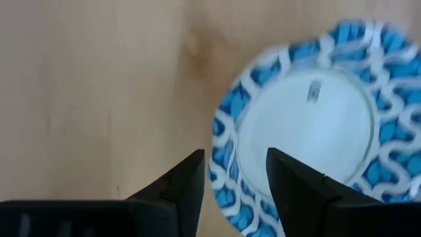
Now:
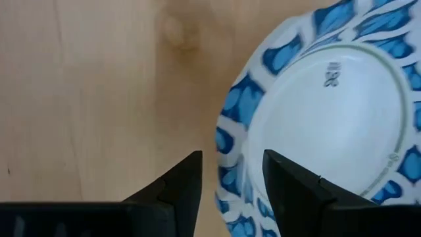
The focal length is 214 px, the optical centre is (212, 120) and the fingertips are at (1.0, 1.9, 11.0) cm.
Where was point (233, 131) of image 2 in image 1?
[225, 121]
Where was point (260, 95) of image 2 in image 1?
[247, 98]
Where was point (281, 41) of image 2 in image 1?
[266, 62]
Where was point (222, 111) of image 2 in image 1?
[219, 106]
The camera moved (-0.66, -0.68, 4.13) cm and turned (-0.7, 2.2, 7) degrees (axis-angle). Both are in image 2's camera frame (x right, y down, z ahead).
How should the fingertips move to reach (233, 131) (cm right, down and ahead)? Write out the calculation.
In image 1: (225, 121)
Lens distortion: small
With the camera's turn undone = (225, 121) rotated by (0.7, -2.2, -7) degrees = (217, 117)
Disparity in x = 217 - 233 = -16 px
Pixels from centre = 217 - 212 = 5 px
Depth = (focal length * move right - pixels from centre * move ahead) / disparity = (214 * (-0.66) - 5 * 4.13) / (-16) = (-141.24 - 20.65) / (-16) = -161.89 / (-16) = 10.1 cm
Right of the camera = (x - centre x) * depth / focal length = (233 - 212) * 10.1 / 214 = 1.0 cm
Down from the camera = (y - centre y) * depth / focal length = (131 - 120) * 10.1 / 214 = 0.5 cm
From the fingertips = (right, down, depth) - fingertips = (1.0, 0.5, 10.1) - (1.0, 1.9, 11.0) = (0.0, -1.4, -0.9) cm
Is that point where the fingertips would close? maybe
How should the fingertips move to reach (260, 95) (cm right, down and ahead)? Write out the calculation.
In image 1: (247, 98)
Lens distortion: small
With the camera's turn undone = (247, 98) rotated by (0.7, -2.2, -7) degrees = (236, 92)
Disparity in x = 236 - 260 = -24 px
Pixels from centre = 236 - 212 = 24 px
Depth = (focal length * move right - pixels from centre * move ahead) / disparity = (214 * (-0.66) - 24 * 4.13) / (-24) = (-141.24 - 99.12) / (-24) = -240.36 / (-24) = 10.0 cm
Right of the camera = (x - centre x) * depth / focal length = (260 - 212) * 10.0 / 214 = 2.2 cm
Down from the camera = (y - centre y) * depth / focal length = (95 - 120) * 10.0 / 214 = -1.2 cm
From the fingertips = (right, down, depth) - fingertips = (2.2, -1.2, 10.0) - (1.0, 1.9, 11.0) = (1.2, -3.1, -1.0) cm
Is that point where the fingertips would close? no
